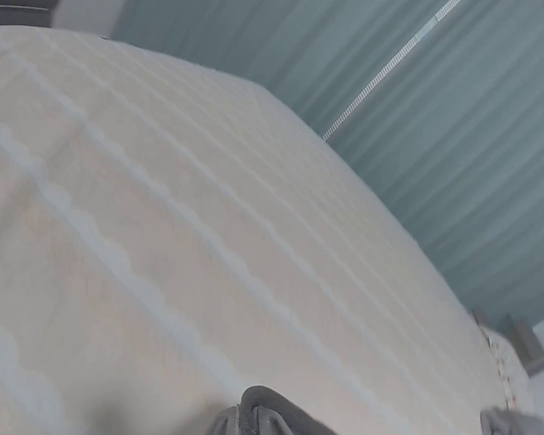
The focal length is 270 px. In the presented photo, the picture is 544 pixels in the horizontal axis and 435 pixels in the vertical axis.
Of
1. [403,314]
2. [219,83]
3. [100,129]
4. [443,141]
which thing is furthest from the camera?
[443,141]

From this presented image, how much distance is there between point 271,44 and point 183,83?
108.4cm

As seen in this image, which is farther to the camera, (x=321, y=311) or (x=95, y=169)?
(x=321, y=311)

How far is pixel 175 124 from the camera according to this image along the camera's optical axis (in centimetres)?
30.7

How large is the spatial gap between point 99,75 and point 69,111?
126 millimetres

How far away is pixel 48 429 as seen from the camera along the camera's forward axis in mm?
58

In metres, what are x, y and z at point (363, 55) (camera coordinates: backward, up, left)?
(-1.185, 0.784, -0.437)

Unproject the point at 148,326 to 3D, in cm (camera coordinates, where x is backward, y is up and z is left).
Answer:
(-12.0, -5.5, 6.5)

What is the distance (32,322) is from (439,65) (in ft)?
5.048

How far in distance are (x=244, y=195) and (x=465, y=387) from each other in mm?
558

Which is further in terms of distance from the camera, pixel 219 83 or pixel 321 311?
pixel 219 83

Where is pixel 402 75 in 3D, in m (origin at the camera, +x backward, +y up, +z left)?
(-1.155, 0.688, -0.609)

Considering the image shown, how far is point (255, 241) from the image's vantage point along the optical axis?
9.48 inches

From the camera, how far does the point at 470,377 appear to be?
0.460 meters

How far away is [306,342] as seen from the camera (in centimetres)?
19.1

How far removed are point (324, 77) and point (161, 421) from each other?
1.460 metres

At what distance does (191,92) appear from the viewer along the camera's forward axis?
0.446 metres

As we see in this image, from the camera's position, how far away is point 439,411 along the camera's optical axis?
263 millimetres

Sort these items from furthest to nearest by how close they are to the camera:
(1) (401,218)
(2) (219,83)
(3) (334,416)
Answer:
(1) (401,218), (2) (219,83), (3) (334,416)

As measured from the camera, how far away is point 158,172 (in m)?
0.218

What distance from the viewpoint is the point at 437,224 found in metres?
1.280

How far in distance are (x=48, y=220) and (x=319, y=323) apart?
216 millimetres

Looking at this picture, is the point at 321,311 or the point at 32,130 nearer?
the point at 32,130
